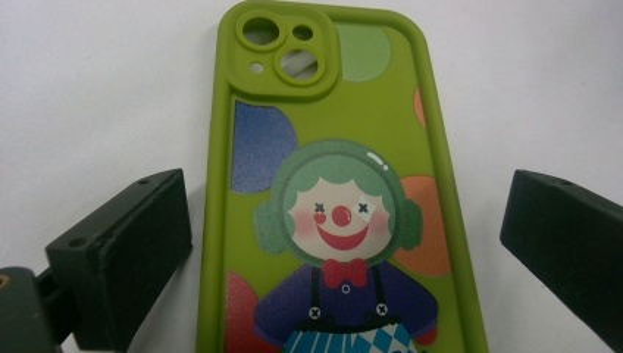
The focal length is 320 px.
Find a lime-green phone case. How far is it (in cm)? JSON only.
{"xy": [335, 266], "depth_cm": 8.7}
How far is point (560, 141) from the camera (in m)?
0.126
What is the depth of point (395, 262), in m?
0.090
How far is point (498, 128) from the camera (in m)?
0.125
